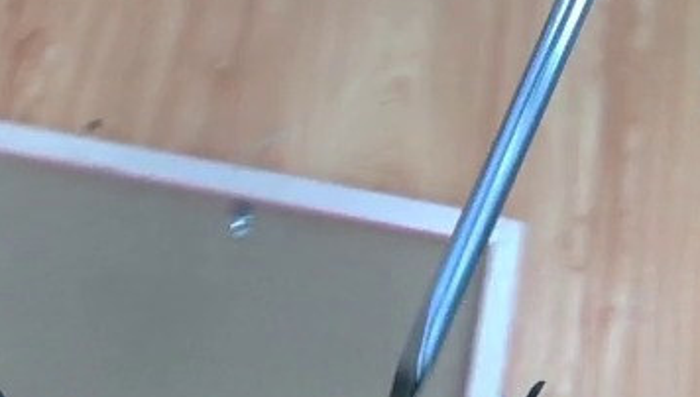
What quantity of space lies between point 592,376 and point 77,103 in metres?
0.283

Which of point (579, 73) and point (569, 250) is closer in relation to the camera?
point (569, 250)

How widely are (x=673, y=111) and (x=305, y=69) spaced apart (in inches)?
7.28

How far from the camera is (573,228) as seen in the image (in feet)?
1.389

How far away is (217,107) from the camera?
16.96 inches

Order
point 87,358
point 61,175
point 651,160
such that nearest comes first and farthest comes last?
1. point 87,358
2. point 61,175
3. point 651,160

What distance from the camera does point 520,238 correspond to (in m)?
0.410

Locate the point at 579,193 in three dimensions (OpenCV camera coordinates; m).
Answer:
(0.110, -0.001, 0.430)

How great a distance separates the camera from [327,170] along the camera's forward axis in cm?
42.3

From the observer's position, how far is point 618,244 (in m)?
0.423

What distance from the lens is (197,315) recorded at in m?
0.384

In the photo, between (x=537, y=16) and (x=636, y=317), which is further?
(x=537, y=16)

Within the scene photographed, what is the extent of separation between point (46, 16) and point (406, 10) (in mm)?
186

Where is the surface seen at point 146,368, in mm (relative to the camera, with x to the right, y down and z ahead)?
(-93, 77, 374)

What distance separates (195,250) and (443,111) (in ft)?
0.468

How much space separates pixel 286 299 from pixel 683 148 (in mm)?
212

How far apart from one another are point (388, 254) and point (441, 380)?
0.063 meters

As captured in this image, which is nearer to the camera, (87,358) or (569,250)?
(87,358)

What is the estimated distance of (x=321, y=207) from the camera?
406mm

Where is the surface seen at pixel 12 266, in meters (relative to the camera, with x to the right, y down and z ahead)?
(-0.159, 0.031, 0.385)

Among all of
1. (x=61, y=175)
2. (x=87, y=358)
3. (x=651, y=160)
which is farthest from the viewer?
(x=651, y=160)

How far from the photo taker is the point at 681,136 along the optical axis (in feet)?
1.458

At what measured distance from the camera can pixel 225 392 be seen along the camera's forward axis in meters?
0.373
